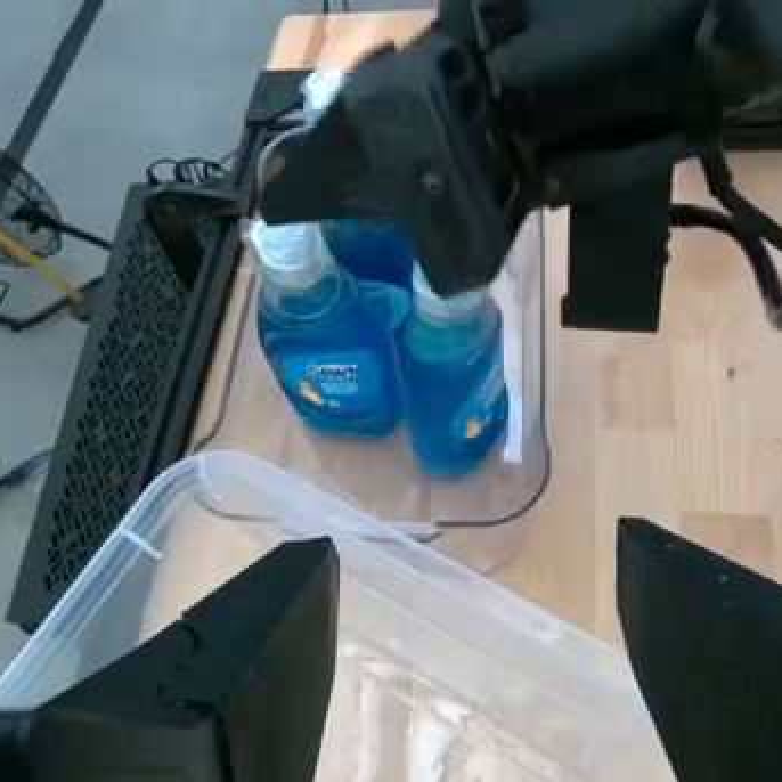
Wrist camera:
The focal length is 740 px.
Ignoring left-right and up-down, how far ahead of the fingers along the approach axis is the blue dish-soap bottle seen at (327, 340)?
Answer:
268 mm
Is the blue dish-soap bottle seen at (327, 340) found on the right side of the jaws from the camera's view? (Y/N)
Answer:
N
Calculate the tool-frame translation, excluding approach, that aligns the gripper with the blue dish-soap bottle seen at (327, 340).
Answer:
48 mm left; 35 mm down
